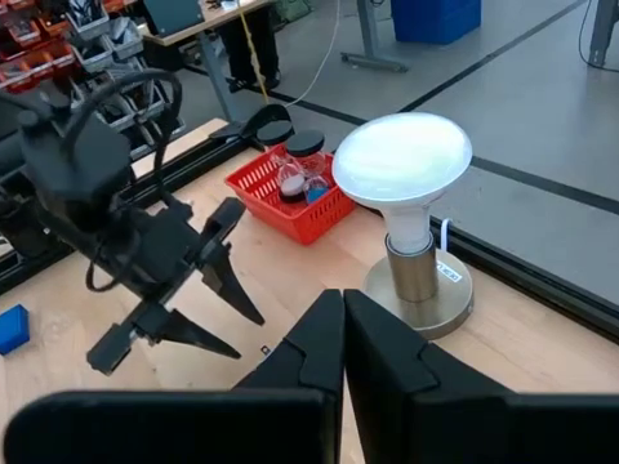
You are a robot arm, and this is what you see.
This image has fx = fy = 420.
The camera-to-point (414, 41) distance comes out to 328 cm.
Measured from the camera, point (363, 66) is 317 cm away.
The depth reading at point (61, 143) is 26 cm.
